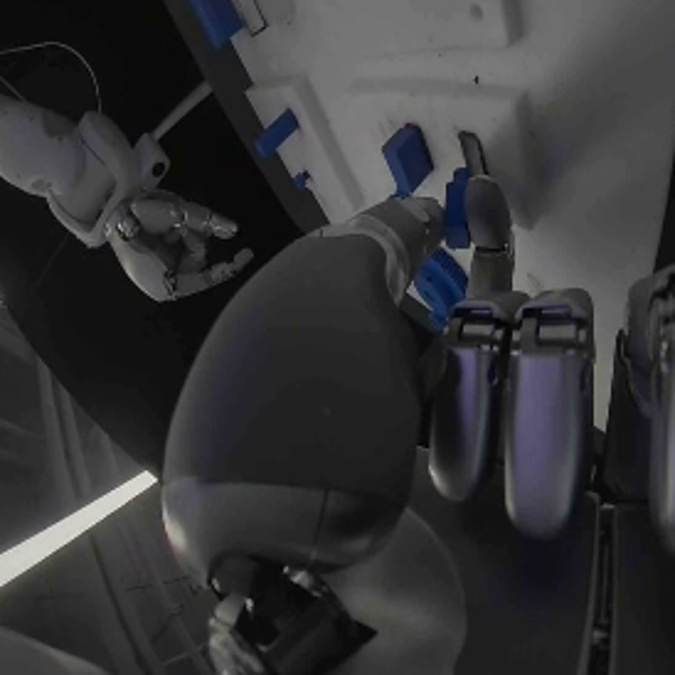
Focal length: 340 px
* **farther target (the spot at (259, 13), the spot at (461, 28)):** The spot at (259, 13).
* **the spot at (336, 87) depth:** 7.6 inches.
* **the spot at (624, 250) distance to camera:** 3.5 inches.
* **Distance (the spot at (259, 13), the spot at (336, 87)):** 2.4 inches.
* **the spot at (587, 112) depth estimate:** 2.8 inches.
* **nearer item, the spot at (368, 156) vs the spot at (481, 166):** The spot at (481, 166).
